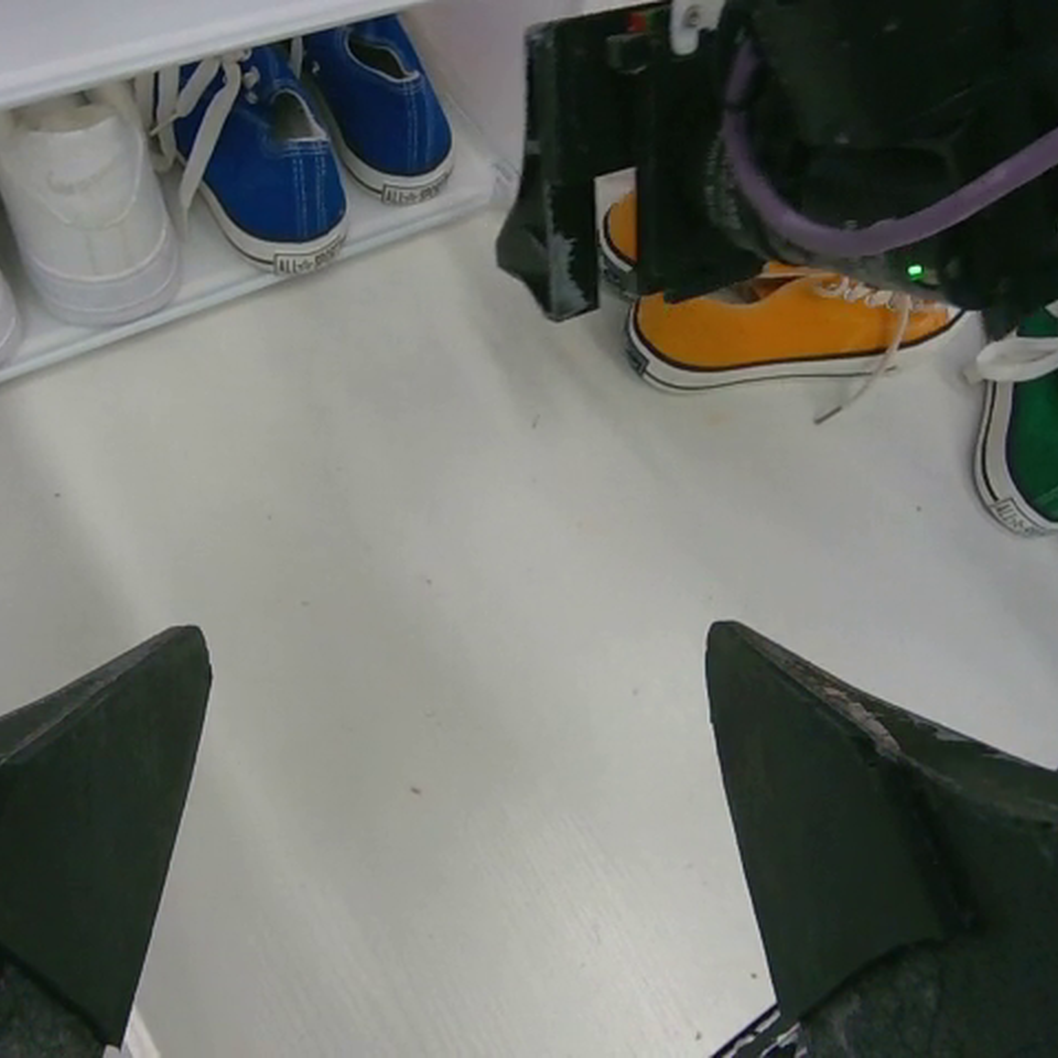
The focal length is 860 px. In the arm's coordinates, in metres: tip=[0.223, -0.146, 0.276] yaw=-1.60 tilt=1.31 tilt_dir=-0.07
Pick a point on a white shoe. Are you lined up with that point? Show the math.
White shoe: at (67, 159)
Where the gripper would land if it went straight down: (360, 813)
Gap right in the picture ≈ -0.142 m
Gap up in the picture ≈ 0.249 m
Picture right, in the arm's axes = (cos(yaw), sin(yaw)) = (cos(-1.60), sin(-1.60)) = (-0.029, -1.000)
Picture up, in the arm's axes = (-sin(yaw), cos(yaw)) = (1.000, -0.029)
Move = gap right * picture right + gap up * picture up = -0.142 * (-0.029, -1.000) + 0.249 * (1.000, -0.029) = (0.253, 0.135) m
New position = tip + move = (0.223, -0.146) + (0.253, 0.135) = (0.476, -0.011) m
Length of the move = sqrt(0.253^2 + 0.135^2) = 0.287 m
Lined up (within 0.02 m)? 0.287 >= 0.02, so no
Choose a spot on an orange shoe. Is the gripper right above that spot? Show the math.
Orange shoe: at (812, 325)
Where the gripper would land if it went straight down: (360, 813)
Gap right in the picture ≈ 0.245 m
Gap up in the picture ≈ 0.268 m
Picture right, in the arm's axes = (cos(yaw), sin(yaw)) = (cos(-1.60), sin(-1.60)) = (-0.029, -1.000)
Picture up, in the arm's axes = (-sin(yaw), cos(yaw)) = (1.000, -0.029)
Move = gap right * picture right + gap up * picture up = 0.245 * (-0.029, -1.000) + 0.268 * (1.000, -0.029) = (0.261, -0.253) m
New position = tip + move = (0.223, -0.146) + (0.261, -0.253) = (0.484, -0.399) m
Length of the move = sqrt(0.261^2 + (-0.253)^2) = 0.363 m
Lined up (within 0.02 m)? 0.363 >= 0.02, so no
